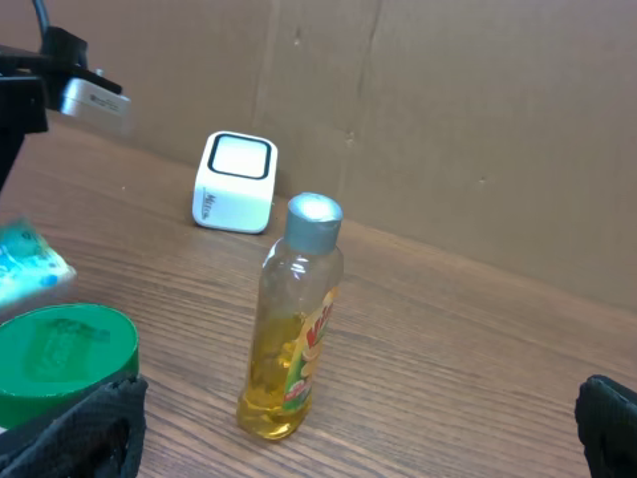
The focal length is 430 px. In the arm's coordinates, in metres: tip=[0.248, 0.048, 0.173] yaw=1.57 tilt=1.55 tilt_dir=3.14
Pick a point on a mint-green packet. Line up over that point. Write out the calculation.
Mint-green packet: at (20, 270)
Where the gripper would land: below the picture
Offset right in the picture ≈ -0.187 m
Offset up in the picture ≈ 0.143 m
Picture right, in the arm's axes = (cos(yaw), sin(yaw)) = (cos(1.57), sin(1.57)) = (0.001, 1.000)
Picture up, in the arm's axes = (-sin(yaw), cos(yaw)) = (-1.000, 0.001)
Move = offset right × picture right + offset up × picture up = -0.187 × (0.001, 1.000) + 0.143 × (-1.000, 0.001) = (-0.143, -0.187) m
Target = tip + move = (0.248, 0.048) + (-0.143, -0.187) = (0.105, -0.139) m
Distance to move = √((-0.143)² + (-0.187)²) = 0.235 m
Lined up to begin with (within 0.02 m)? 0.235 ≥ 0.02, so no
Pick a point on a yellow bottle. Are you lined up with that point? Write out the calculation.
Yellow bottle: at (303, 264)
Where the gripper would land: below the picture
Offset right in the picture ≈ -0.027 m
Offset up in the picture ≈ 0.139 m
Picture right, in the arm's axes = (cos(yaw), sin(yaw)) = (cos(1.57), sin(1.57)) = (0.001, 1.000)
Picture up, in the arm's axes = (-sin(yaw), cos(yaw)) = (-1.000, 0.001)
Move = offset right × picture right + offset up × picture up = -0.027 × (0.001, 1.000) + 0.139 × (-1.000, 0.001) = (-0.139, -0.027) m
Target = tip + move = (0.248, 0.048) + (-0.139, -0.027) = (0.109, 0.021) m
Distance to move = √((-0.139)² + (-0.027)²) = 0.142 m
Lined up (within 0.02 m)? 0.142 ≥ 0.02, so no
